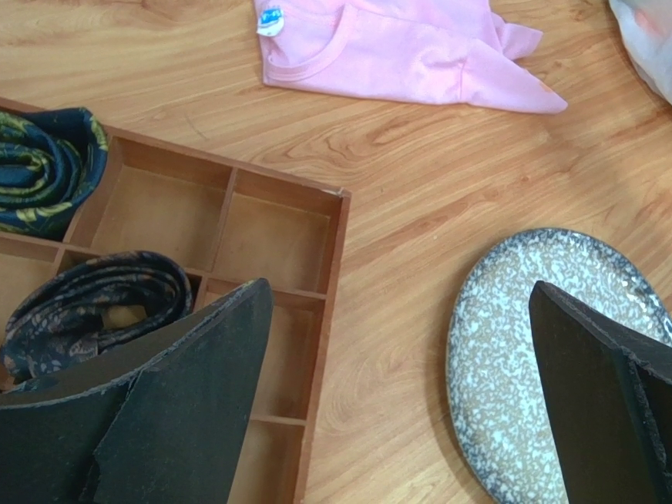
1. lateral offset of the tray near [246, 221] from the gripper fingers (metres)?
Approximately 0.125 metres to the left.
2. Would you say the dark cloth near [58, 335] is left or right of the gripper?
My answer: left.
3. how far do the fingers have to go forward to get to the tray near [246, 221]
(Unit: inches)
7.1 inches or so.
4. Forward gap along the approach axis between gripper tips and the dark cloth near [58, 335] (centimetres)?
Estimated 4.9 centimetres.
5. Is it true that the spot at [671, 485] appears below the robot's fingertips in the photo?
Yes.
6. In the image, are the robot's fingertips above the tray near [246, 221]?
No.
